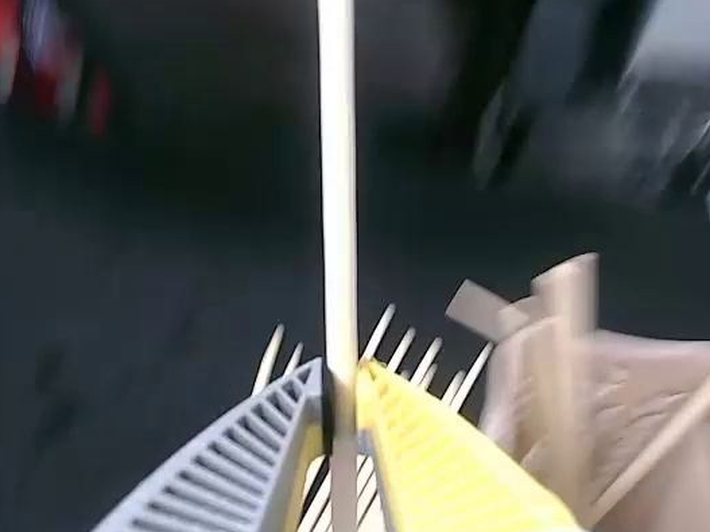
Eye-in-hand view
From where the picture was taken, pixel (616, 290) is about 0.401 m away.
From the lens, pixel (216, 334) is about 0.379 m away.
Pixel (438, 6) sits 0.471 m from the camera.
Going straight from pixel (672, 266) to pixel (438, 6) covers 0.257 m.
